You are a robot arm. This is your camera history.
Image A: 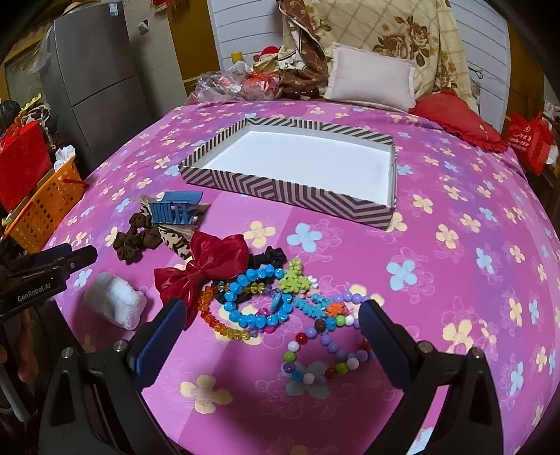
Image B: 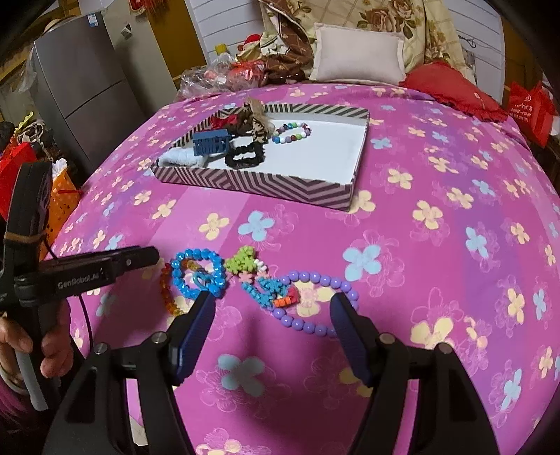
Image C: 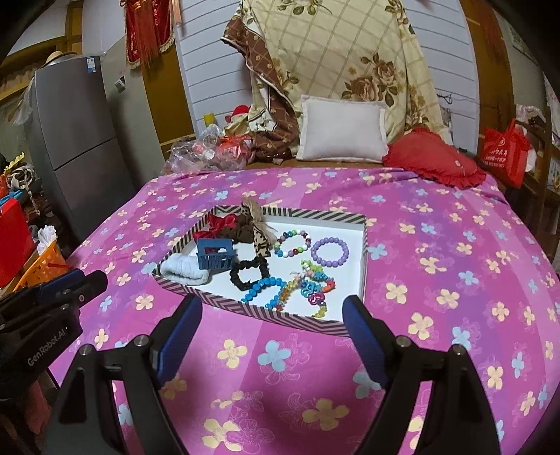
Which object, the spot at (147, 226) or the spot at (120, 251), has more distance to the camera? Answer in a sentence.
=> My answer is the spot at (147, 226).
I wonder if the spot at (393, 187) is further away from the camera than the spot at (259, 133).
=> No
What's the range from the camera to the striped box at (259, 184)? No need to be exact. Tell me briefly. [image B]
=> Looks like 9in.
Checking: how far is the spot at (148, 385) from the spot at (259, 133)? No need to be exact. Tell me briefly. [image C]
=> About 40in, straight-line.
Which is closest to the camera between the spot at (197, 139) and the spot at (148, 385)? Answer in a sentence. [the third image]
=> The spot at (148, 385) is closer to the camera.
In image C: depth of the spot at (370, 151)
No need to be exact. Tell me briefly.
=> 30in or so.
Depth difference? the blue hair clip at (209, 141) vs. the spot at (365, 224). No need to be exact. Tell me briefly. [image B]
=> Looks like 4in.
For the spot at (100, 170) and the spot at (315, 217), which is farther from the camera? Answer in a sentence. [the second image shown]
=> I think the spot at (100, 170).
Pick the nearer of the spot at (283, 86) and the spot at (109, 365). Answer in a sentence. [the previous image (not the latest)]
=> Pretty sure it's the spot at (109, 365).
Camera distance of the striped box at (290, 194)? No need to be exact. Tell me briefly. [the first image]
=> About 10in from the camera.
